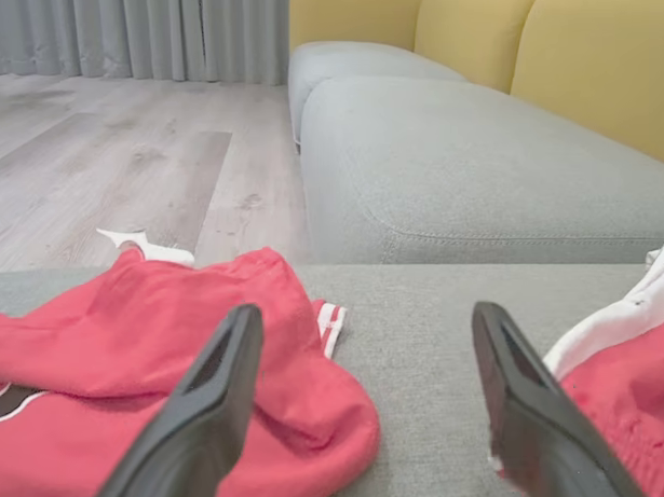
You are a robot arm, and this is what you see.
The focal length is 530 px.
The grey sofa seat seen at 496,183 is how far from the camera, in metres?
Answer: The depth is 0.64m.
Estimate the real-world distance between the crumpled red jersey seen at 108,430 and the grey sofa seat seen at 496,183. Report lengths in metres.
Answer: Best guess: 0.56m.
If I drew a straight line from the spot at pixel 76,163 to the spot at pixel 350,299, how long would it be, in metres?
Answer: About 1.75m apart.
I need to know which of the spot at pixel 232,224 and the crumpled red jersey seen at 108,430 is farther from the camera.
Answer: The spot at pixel 232,224 is more distant.
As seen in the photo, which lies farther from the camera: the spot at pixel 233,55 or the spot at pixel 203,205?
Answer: The more distant is the spot at pixel 233,55.
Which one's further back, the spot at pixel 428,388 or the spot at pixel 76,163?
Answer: The spot at pixel 76,163 is the more distant one.
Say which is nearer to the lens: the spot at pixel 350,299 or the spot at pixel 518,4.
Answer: The spot at pixel 350,299 is nearer.
